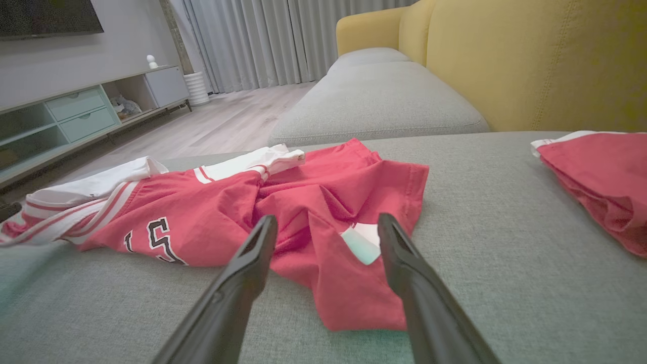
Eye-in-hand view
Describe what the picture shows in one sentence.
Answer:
A gripper's two dark fingers are in front of a crumpled red garment with white trim on a grey sofa seat, with another red cloth to the right, a yellow backrest, and a low cabinet and curtains in the background.
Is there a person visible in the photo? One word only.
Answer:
No
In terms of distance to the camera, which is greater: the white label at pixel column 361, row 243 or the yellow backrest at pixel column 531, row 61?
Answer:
The yellow backrest.
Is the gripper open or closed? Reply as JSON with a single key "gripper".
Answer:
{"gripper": "open"}
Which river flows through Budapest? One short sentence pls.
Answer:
The Danube flows through Budapest.
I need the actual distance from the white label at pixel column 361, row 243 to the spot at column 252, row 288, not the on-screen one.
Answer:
90 mm.
